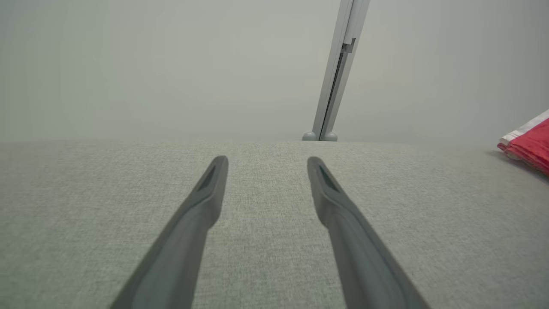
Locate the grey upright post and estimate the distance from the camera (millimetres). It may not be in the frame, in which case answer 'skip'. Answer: [338, 73], 572 mm
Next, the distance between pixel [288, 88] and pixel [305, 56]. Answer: 89 mm.
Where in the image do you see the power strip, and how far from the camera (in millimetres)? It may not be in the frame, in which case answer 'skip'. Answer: skip
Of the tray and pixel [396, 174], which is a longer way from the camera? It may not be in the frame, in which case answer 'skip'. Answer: skip
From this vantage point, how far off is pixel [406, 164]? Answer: 283 mm.
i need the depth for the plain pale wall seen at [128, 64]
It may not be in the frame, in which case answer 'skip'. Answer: 492 mm.
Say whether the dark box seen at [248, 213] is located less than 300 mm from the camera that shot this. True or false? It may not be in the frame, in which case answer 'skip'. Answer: skip
